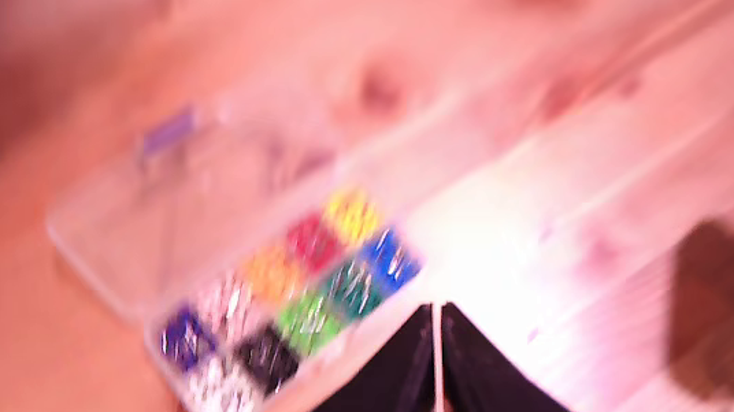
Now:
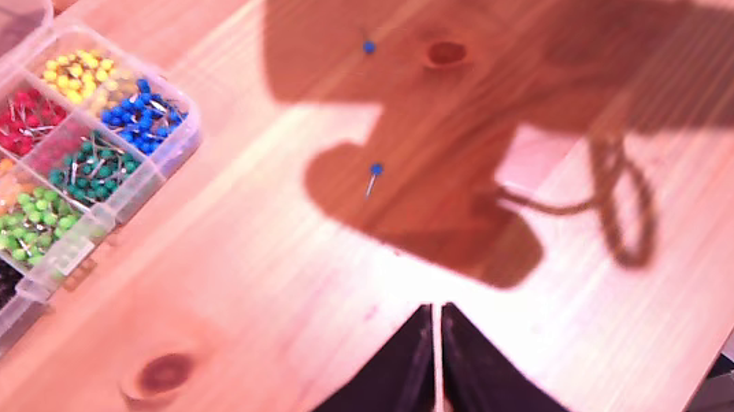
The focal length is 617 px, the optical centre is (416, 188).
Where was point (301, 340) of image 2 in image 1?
out of view
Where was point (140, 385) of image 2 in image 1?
out of view
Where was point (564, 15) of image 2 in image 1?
[698, 244]
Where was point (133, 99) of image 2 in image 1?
[381, 240]
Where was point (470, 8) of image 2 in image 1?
[627, 221]
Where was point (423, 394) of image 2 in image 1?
on the gripper
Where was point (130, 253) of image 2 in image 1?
[358, 353]
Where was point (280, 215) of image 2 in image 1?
hidden
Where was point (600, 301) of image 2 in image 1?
out of view
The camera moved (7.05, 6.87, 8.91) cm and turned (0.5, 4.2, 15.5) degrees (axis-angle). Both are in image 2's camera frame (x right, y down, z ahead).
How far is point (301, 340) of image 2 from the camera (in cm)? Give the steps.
Match in image 1: out of view, so can't triangulate
Depth by eye ≈ 20.9 cm
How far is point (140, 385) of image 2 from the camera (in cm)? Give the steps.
Match in image 1: out of view, so can't triangulate
Depth by eye ≈ 19.9 cm
